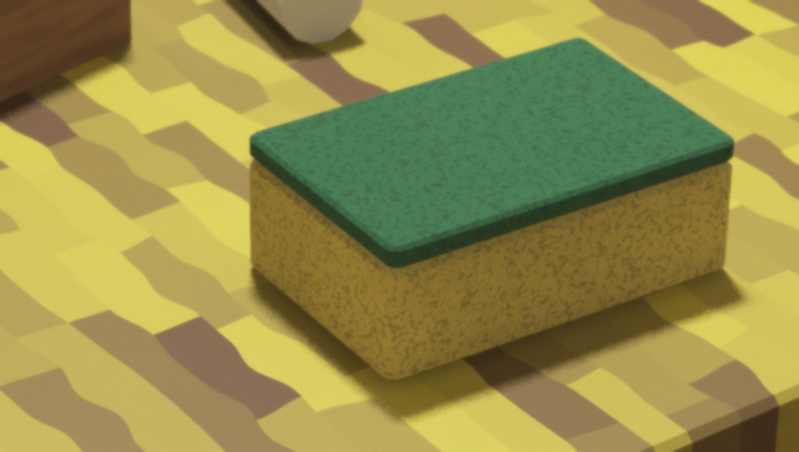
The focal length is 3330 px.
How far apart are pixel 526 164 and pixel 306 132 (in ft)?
0.175

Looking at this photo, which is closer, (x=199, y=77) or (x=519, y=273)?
(x=519, y=273)

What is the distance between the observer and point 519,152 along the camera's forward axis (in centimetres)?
78.3

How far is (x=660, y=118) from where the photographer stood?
0.798 m

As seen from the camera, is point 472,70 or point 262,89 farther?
point 262,89

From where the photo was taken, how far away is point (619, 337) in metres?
0.782

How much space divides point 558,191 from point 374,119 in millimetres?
54

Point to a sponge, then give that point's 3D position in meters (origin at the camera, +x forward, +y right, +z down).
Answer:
[487, 205], at (0.761, 0.020, -0.005)

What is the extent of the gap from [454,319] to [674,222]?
0.063 meters

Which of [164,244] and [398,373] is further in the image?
[164,244]

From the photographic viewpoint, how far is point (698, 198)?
31.14 inches

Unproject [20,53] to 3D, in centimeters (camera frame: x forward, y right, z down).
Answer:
(87.6, -10.0, -4.5)

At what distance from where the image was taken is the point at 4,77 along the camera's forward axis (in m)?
0.875

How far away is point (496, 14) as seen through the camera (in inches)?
36.48

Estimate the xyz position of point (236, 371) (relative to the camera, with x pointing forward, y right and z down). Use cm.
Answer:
(76.7, -3.8, 3.4)

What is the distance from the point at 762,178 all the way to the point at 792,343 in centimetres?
7.8

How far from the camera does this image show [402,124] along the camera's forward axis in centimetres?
79.3

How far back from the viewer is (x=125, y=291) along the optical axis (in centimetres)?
79.6
